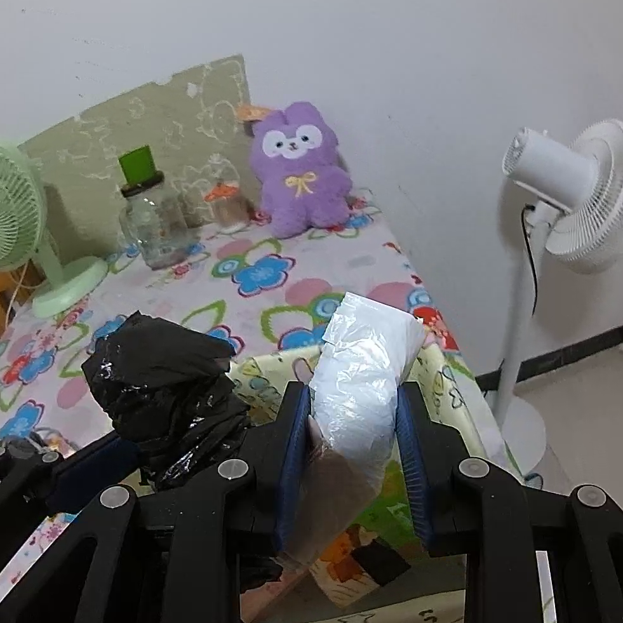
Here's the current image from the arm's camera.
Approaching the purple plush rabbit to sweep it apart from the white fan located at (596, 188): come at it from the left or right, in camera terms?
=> right
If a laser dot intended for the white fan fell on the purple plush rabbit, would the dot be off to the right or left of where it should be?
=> left
